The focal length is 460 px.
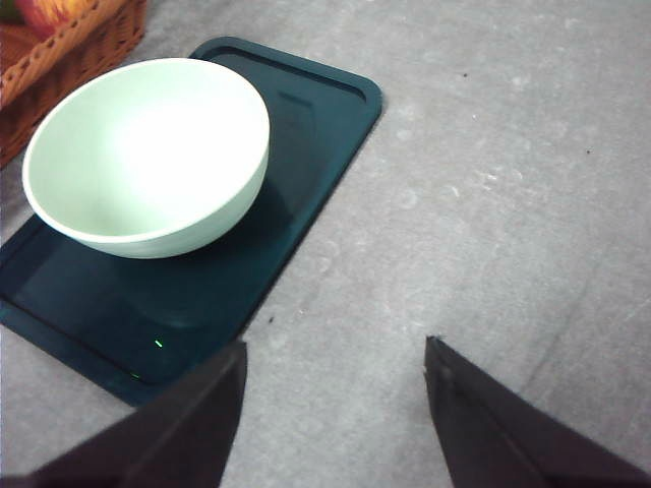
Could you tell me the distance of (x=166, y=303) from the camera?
0.266m

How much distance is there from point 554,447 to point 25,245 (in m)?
0.315

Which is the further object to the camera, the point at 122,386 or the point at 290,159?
the point at 290,159

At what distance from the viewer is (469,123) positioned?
0.329 m

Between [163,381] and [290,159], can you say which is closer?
[163,381]

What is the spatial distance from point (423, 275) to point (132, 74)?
21.4 centimetres

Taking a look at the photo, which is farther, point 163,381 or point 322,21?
point 322,21

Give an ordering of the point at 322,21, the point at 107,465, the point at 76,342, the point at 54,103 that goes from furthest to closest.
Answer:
the point at 322,21
the point at 54,103
the point at 76,342
the point at 107,465

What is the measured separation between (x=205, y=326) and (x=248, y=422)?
57 mm

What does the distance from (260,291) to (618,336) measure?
19.6 centimetres

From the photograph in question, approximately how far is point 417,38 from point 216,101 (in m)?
0.187

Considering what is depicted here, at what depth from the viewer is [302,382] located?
0.799ft

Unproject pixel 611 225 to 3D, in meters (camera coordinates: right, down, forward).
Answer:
(0.169, -0.011, 0.282)

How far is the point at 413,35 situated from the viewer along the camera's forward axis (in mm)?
381

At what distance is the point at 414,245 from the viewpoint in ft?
0.923

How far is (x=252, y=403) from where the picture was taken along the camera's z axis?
0.240m

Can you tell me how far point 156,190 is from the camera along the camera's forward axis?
300 millimetres

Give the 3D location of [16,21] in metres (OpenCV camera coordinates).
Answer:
(-0.260, -0.181, 0.374)

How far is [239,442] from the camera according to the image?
0.756ft

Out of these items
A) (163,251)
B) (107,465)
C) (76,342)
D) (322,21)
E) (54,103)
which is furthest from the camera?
(322,21)

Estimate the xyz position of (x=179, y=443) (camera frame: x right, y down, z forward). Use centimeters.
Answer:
(-2.7, 3.5, 8.1)

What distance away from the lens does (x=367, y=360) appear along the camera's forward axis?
248mm

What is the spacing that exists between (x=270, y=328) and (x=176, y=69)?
16.7 centimetres
